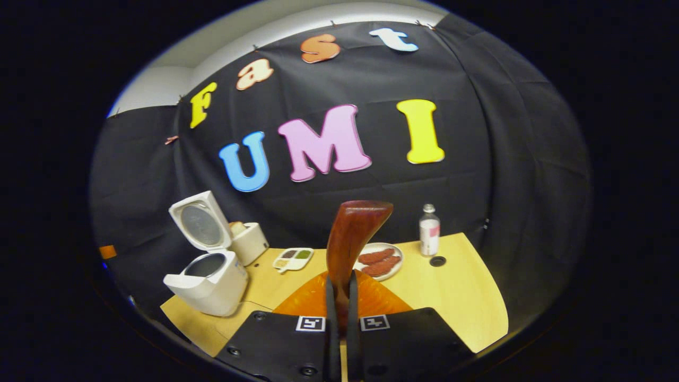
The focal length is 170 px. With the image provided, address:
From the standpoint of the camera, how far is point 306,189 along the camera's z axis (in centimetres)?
73.6

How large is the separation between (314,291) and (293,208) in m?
0.712

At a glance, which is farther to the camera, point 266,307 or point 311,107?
point 311,107

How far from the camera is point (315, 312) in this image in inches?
2.86

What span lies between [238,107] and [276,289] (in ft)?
3.189

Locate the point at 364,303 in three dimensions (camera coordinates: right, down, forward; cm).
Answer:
(1.4, 7.5, 8.2)

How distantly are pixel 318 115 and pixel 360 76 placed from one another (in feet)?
0.909

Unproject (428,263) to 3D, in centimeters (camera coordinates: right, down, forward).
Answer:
(26.5, 23.8, 42.4)

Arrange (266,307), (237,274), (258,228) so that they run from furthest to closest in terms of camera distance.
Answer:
(258,228), (237,274), (266,307)

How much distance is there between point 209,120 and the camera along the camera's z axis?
0.684 metres

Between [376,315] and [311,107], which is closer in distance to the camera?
[376,315]

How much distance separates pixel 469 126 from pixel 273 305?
105.9 centimetres

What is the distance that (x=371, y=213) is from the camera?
0.308ft

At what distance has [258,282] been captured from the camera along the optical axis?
1.683 ft

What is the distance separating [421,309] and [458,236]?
587mm

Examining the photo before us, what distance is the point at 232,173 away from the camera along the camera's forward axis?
767mm

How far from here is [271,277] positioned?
21.25 inches

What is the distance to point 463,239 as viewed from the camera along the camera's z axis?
0.466 m

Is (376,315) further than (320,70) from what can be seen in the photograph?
No

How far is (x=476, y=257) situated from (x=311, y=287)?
52.1 cm

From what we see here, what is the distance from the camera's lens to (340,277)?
0.106 metres

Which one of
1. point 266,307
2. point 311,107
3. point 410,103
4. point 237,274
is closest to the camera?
point 266,307

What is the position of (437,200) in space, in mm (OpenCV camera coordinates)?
(413, 31, 637)
